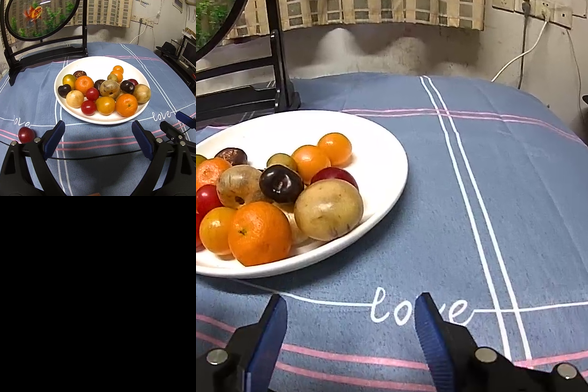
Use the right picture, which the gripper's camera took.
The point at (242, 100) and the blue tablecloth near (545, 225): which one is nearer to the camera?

the blue tablecloth near (545, 225)

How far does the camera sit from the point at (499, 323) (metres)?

0.163 m

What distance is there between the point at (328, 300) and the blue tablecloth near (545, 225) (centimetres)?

18.9 cm

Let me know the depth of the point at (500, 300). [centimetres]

17.6 cm

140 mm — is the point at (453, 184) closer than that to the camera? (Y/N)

N

